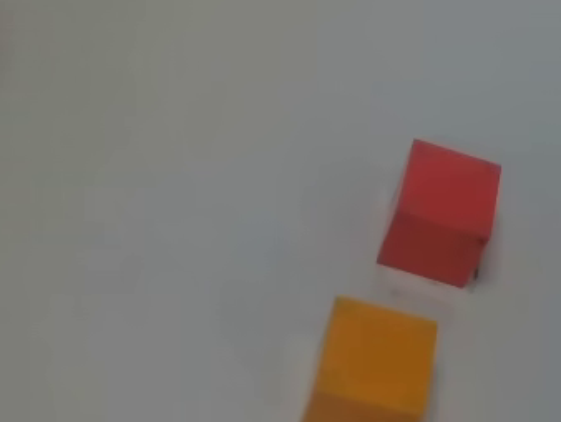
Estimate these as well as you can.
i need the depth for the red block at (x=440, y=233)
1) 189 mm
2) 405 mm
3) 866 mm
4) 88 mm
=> 2) 405 mm
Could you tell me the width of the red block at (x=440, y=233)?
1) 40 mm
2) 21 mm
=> 1) 40 mm
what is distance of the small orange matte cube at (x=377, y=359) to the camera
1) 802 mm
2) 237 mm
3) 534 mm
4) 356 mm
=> 4) 356 mm
